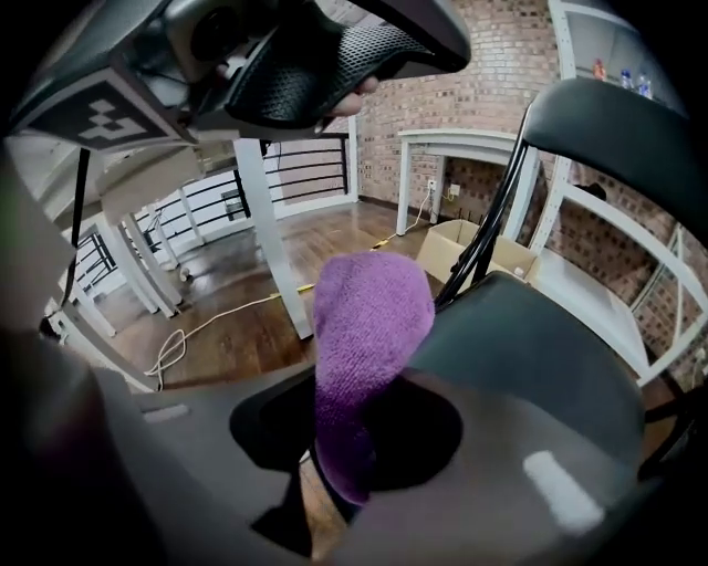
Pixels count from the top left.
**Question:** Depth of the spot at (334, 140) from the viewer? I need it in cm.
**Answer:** 195.9 cm

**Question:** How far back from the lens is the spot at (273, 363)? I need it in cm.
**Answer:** 53.3 cm

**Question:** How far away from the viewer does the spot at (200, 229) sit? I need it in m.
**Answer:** 1.549 m

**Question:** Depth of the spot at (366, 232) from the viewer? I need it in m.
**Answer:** 1.389 m

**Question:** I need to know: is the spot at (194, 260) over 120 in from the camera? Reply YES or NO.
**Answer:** NO

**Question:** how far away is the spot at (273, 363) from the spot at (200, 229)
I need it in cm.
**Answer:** 201.1 cm

